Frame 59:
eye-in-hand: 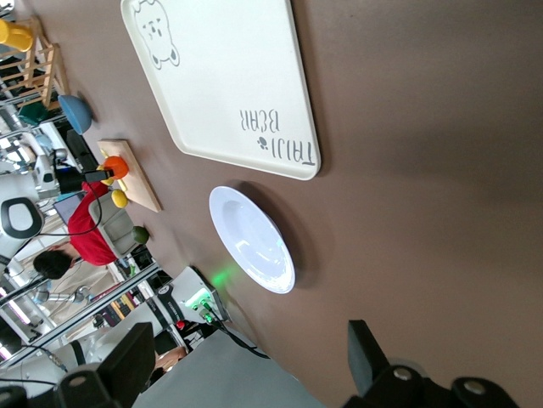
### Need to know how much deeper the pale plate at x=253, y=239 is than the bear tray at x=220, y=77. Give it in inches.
Approximately 6.7 inches.

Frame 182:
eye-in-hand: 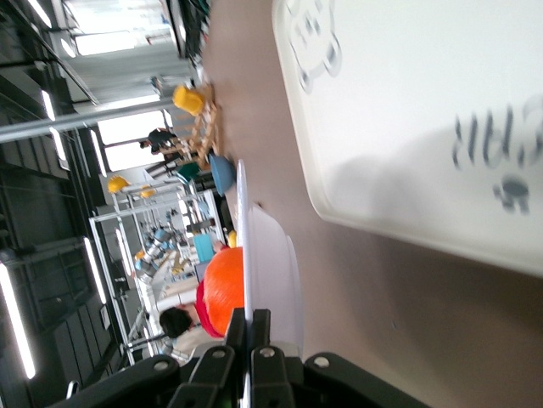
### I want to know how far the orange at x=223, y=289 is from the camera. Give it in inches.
Looks like 9.1 inches.

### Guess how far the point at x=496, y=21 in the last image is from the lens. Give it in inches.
I'd estimate 6.4 inches.

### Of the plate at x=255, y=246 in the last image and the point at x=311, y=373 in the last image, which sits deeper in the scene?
The plate at x=255, y=246 in the last image is further.

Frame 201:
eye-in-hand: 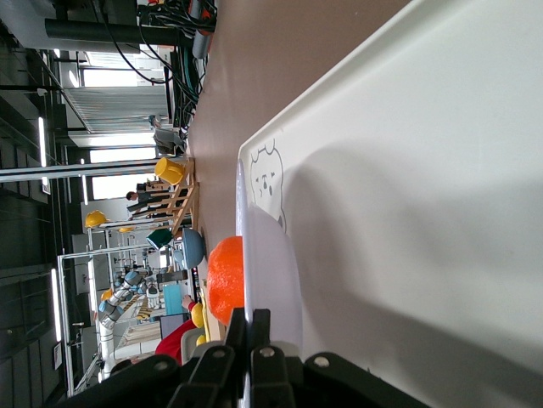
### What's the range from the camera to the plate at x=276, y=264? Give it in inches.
Estimated at 6.8 inches.

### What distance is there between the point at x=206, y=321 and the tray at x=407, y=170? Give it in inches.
They're about 38.3 inches apart.

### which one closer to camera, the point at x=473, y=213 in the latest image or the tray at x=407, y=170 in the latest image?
The point at x=473, y=213 in the latest image, by the look of it.

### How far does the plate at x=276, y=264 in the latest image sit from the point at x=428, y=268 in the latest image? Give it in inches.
Estimated: 2.8 inches.

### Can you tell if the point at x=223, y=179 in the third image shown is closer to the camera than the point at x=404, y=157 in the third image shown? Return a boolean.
False

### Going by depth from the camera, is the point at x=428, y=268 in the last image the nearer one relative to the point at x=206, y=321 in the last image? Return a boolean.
True

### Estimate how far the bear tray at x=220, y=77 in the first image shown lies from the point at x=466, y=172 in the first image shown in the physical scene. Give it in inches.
~12.8 inches

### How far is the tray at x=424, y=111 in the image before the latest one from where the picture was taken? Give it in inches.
8.8 inches or so.

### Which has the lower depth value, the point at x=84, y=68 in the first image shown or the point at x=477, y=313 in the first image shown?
I'd say the point at x=477, y=313 in the first image shown.

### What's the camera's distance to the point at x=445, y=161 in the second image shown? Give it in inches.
8.5 inches from the camera.

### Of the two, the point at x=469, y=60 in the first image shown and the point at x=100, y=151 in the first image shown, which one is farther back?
The point at x=100, y=151 in the first image shown is the farther one.

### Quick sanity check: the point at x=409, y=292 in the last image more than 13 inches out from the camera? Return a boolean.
False

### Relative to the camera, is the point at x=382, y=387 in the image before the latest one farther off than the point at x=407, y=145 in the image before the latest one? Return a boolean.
False

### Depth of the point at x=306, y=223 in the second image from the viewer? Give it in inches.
Looks like 20.3 inches.

